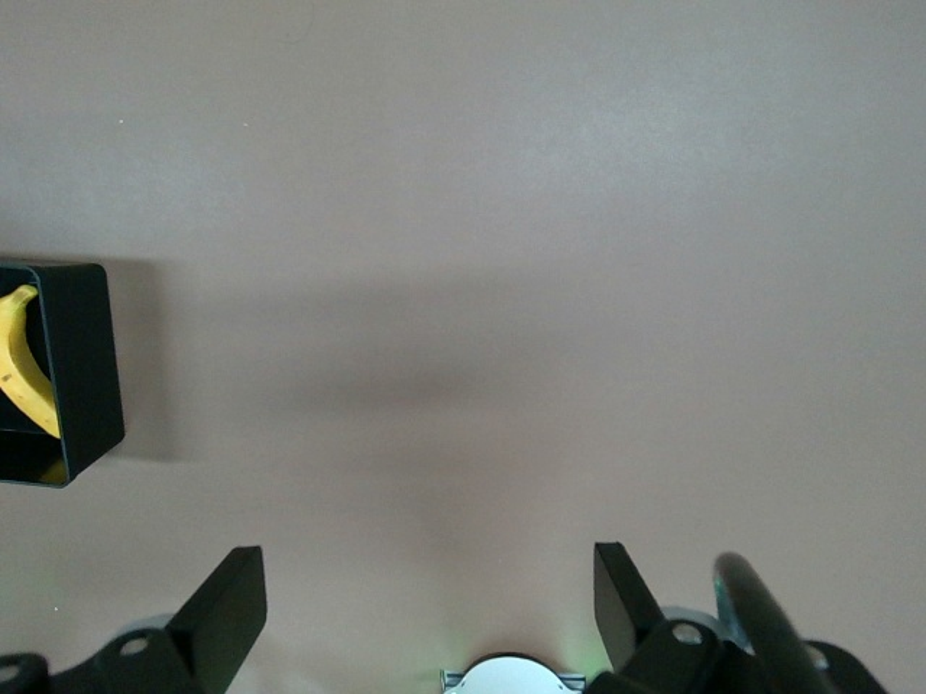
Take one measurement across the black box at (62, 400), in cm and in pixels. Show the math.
Physical span ~ 23.7 cm
Endpoints: (62, 263), (62, 486)
Span in the image = 486 - 263 = 223 px
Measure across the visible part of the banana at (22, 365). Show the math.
Physical span ~ 14.6 cm
Endpoints: (11, 294), (32, 420)
Span in the image = sqrt((32 - 11)**2 + (420 - 294)**2) = 128 px
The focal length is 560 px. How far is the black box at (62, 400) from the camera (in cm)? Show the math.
Distance from the camera = focal length * physical span / span in the image = 560 * 23.7 / 223 = 59.5 cm
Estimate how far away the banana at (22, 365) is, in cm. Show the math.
Distance from the camera = focal length * physical span / span in the image = 560 * 14.6 / 128 = 63.9 cm
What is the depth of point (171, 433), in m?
0.690
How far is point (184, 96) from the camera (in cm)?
58.3
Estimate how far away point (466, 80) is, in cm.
54.9
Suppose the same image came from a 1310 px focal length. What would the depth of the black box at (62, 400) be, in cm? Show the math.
Distance from the camera = focal length * physical span / span in the image = 1310 * 23.7 / 223 = 139.2 cm
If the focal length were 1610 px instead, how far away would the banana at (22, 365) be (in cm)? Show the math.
Distance from the camera = focal length * physical span / span in the image = 1610 * 14.6 / 128 = 183.6 cm
